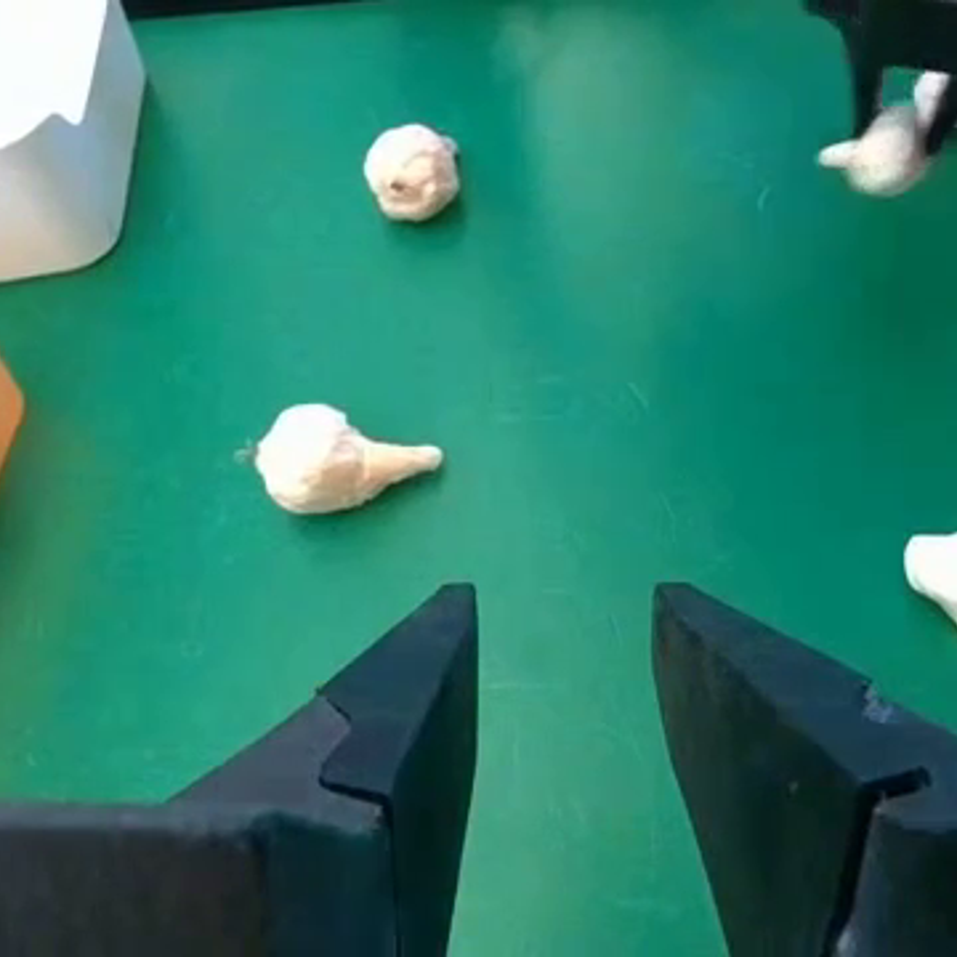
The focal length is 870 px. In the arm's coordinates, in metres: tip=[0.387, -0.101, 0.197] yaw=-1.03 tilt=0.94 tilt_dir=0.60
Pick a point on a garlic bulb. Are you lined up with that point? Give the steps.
Garlic bulb: pixel (322, 466)
Going straight down, the gripper lands at: (569, 890)
Gap right in the picture ≈ -0.086 m
Gap up in the picture ≈ 0.145 m
Picture right, in the arm's axes = (cos(yaw), sin(yaw)) = (cos(-1.03), sin(-1.03)) = (0.515, -0.857)
Picture up, in the arm's axes = (-sin(yaw), cos(yaw)) = (0.857, 0.515)
Move = gap right × picture right + gap up × picture up = -0.086 × (0.515, -0.857) + 0.145 × (0.857, 0.515) = (0.080, 0.148) m
Target = tip + move = (0.387, -0.101) + (0.080, 0.148) = (0.467, 0.047) m
Length of the move = √(0.080² + 0.148²) = 0.168 m
Lined up (within 0.02 m)? 0.168 ≥ 0.02, so no
